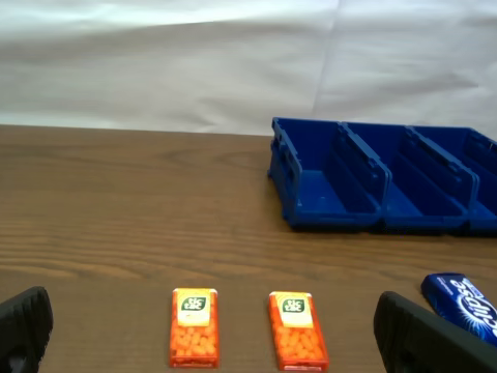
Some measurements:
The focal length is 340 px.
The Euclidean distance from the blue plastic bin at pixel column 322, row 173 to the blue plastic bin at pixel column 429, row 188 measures thirteen centimetres.
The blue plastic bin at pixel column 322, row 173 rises eight centimetres from the tabletop.
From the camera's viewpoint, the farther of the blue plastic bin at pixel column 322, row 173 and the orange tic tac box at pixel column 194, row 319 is the blue plastic bin.
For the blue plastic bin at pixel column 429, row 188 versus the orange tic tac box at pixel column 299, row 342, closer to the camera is the orange tic tac box.
